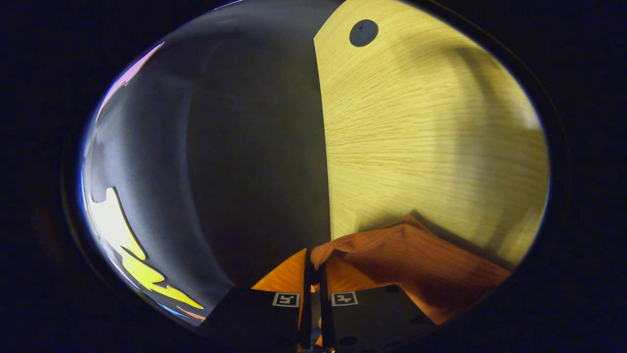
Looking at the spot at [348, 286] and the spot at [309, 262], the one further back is the spot at [309, 262].
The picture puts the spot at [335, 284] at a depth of 7.7 centimeters.
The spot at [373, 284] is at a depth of 7.2 centimeters.
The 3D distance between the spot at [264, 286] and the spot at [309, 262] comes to 4.8 centimeters.
